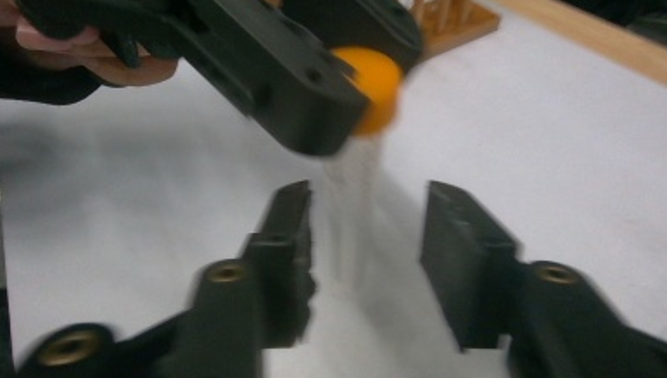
**Question:** how far is it the surface at (68, 339) to the surface at (30, 104)
**Answer:** 38.2 centimetres

**Question:** Work out whether the surface at (400, 171) or the surface at (68, 339) is the more distant one.
**Answer:** the surface at (400, 171)

**Question:** Need depth of the surface at (455, 63) from the camera.
**Answer:** 35.2 centimetres

**Question:** What is the distance between the camera and the surface at (30, 104)?
**Answer:** 34.0 centimetres

**Question:** Which would the camera see as farther away: the surface at (228, 185) or the surface at (14, 137)?
**Answer:** the surface at (14, 137)

**Question:** What is the depth value of the surface at (83, 242)?
**Answer:** 24.6 centimetres

